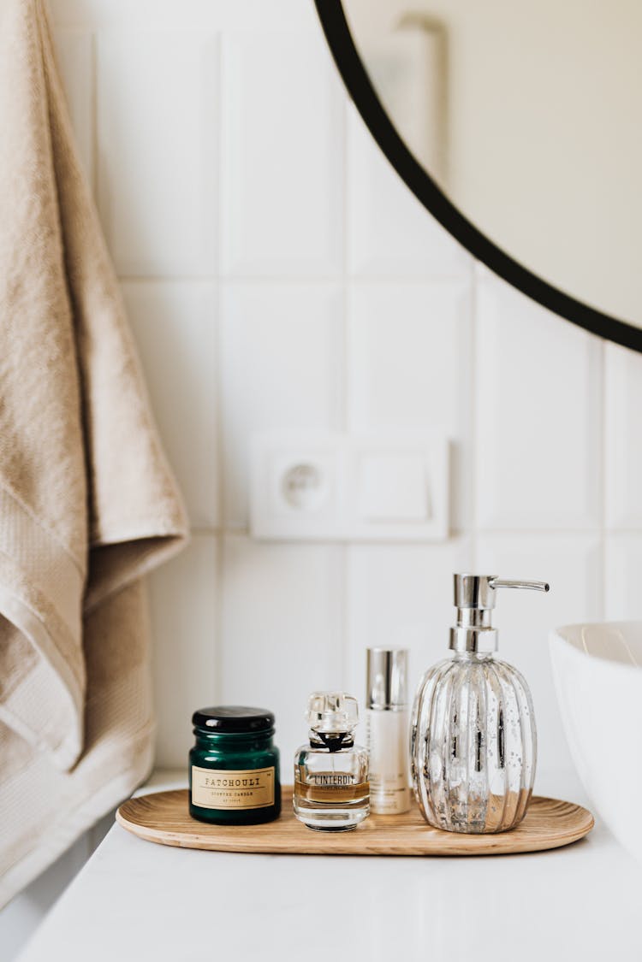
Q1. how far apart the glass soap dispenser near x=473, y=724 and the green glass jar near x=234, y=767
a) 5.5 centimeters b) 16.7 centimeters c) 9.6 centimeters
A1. b

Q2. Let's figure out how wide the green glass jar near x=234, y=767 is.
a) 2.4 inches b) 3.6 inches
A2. a

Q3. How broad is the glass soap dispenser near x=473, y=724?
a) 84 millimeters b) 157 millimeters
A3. a

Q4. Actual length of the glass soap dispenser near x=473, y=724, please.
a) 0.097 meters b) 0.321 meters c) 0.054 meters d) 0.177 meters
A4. d

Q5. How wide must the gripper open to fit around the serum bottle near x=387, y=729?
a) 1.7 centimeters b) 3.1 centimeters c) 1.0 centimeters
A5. b

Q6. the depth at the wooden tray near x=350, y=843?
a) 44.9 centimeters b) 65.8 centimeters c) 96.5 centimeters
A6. c

